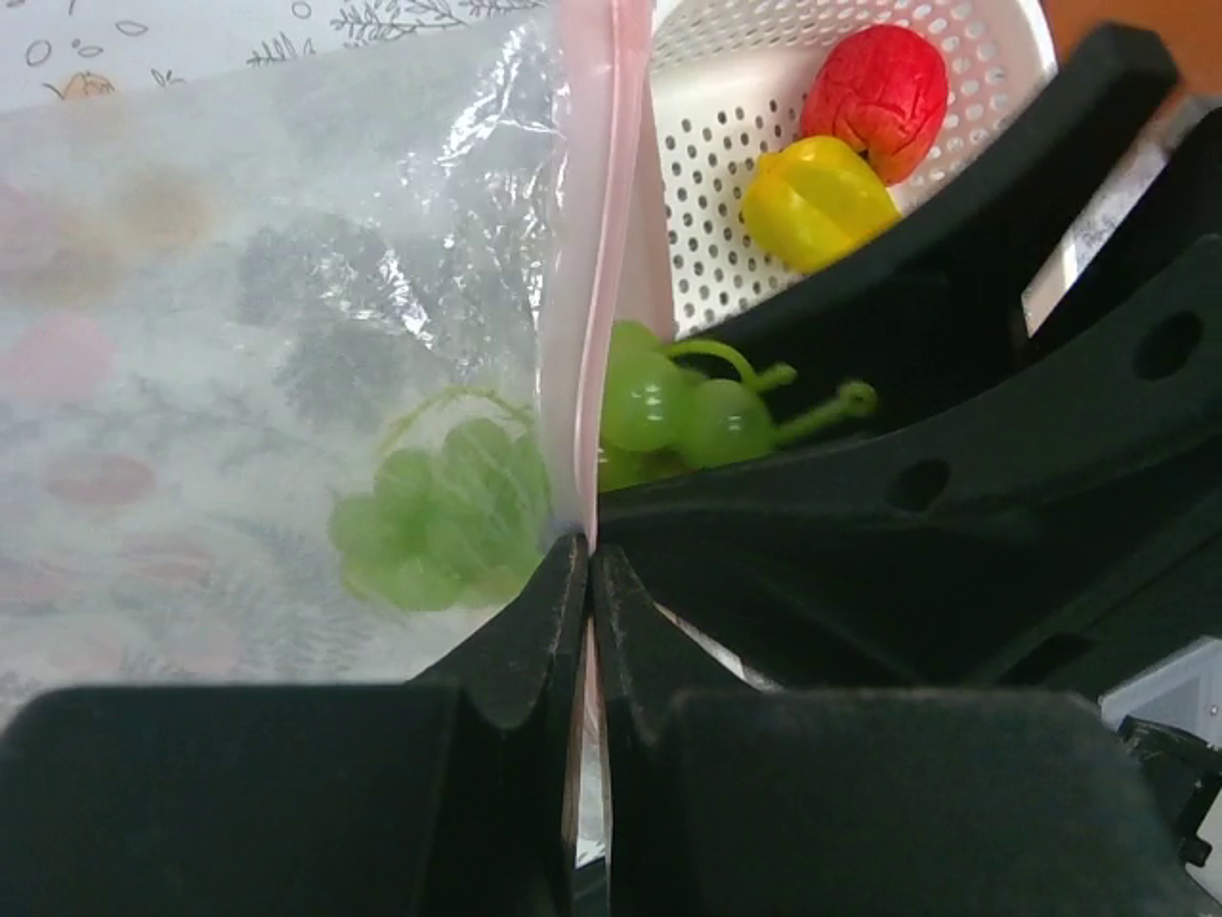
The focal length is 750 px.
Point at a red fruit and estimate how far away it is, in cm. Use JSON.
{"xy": [881, 90], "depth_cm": 32.6}
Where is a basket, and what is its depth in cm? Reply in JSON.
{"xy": [736, 62], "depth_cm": 35.1}
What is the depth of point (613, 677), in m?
0.08
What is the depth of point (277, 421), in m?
0.30
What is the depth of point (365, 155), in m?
0.30
